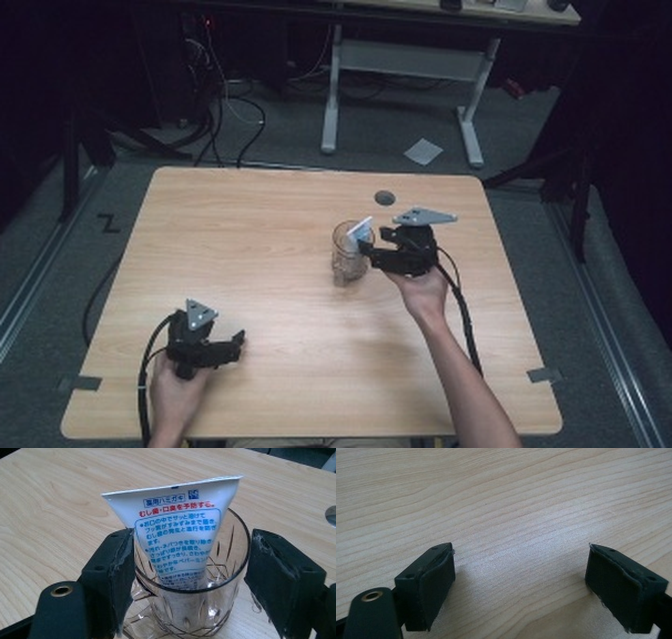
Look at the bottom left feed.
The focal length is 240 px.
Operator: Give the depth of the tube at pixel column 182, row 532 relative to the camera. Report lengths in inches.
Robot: 4.7
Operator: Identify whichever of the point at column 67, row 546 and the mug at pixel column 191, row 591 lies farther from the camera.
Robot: point at column 67, row 546
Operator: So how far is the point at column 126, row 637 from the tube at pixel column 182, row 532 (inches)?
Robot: 5.6
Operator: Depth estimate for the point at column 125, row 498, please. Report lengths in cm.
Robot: 10.7
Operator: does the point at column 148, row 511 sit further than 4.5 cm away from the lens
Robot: Yes.
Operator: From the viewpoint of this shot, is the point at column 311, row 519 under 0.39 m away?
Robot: Yes.
